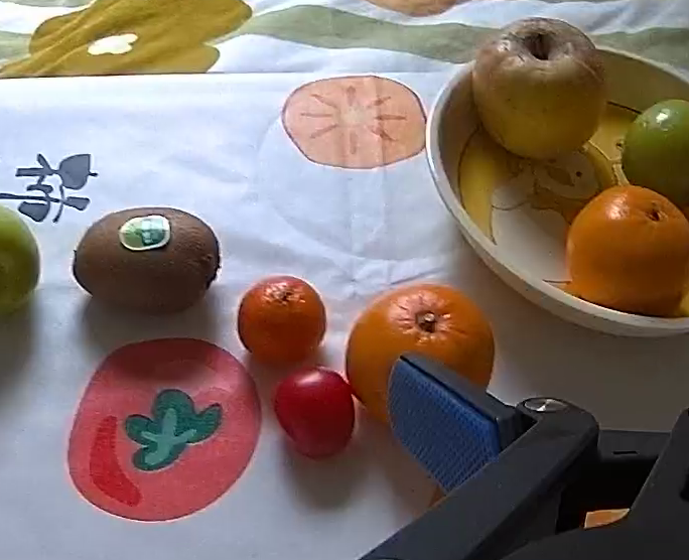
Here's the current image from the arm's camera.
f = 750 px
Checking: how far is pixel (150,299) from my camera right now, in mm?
309 mm
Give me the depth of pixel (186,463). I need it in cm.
28.3 cm
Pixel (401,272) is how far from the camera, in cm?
34.8 cm
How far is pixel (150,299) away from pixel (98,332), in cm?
3.2 cm
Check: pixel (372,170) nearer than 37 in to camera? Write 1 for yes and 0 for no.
1
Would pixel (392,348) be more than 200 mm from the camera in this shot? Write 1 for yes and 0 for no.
1
